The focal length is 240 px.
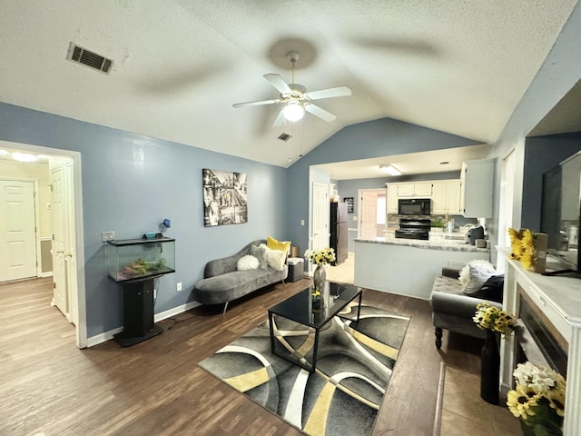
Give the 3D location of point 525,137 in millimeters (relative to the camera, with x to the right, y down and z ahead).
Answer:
(1817, -622, 1819)

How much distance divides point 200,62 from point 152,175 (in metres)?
1.63

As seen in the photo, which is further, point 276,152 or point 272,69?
point 276,152

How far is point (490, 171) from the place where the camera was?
3.09m

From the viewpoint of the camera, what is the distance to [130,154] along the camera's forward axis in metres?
2.95

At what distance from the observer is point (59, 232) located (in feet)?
10.4

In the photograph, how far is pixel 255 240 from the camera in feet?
15.8

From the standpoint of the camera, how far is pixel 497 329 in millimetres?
1634

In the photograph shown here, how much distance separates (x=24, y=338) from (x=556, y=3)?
5193 millimetres

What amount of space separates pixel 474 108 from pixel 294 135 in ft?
8.86

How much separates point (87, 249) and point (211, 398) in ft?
6.89

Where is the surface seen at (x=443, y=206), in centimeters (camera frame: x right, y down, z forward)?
(366, -27, 562)

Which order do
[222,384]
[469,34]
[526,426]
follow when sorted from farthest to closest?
[222,384] > [469,34] > [526,426]

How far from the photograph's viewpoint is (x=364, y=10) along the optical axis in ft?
5.00

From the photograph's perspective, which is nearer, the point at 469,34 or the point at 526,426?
the point at 526,426

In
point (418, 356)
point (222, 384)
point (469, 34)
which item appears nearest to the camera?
point (469, 34)

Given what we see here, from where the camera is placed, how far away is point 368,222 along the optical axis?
7387mm

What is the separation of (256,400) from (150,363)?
1206 mm

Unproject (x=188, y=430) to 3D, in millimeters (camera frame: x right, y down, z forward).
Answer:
(-709, 1473, 1633)

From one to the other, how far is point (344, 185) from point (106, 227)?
20.8ft

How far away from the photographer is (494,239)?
3111 mm

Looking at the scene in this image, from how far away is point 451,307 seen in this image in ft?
7.73

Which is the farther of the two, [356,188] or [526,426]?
[356,188]
